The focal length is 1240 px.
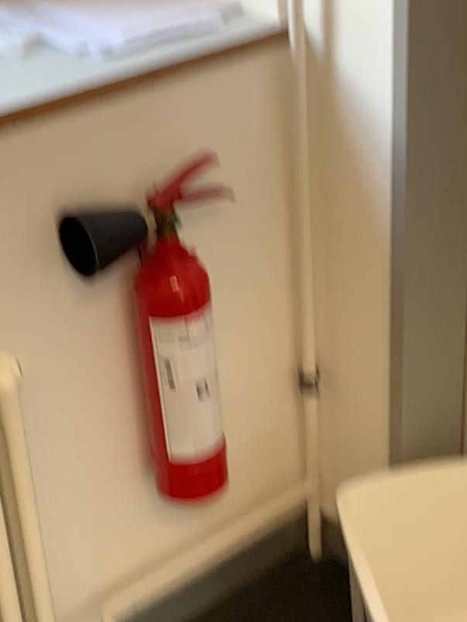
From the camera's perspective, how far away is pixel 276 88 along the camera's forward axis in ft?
5.89

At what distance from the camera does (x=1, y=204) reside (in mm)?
1589

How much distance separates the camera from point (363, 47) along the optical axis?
1.66 meters

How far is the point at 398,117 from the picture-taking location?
1653mm

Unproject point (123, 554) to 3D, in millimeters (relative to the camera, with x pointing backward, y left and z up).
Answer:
(-1983, 171, -383)

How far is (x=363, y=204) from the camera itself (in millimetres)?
1806

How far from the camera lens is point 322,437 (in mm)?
2125

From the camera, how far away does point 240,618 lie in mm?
2090

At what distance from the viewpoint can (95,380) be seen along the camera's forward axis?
179cm

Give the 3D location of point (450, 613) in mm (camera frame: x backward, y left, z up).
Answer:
(-2009, -353, -489)

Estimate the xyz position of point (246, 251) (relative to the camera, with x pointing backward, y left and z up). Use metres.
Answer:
(-1.90, -0.02, 0.09)

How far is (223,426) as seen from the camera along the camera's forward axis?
2.01 m
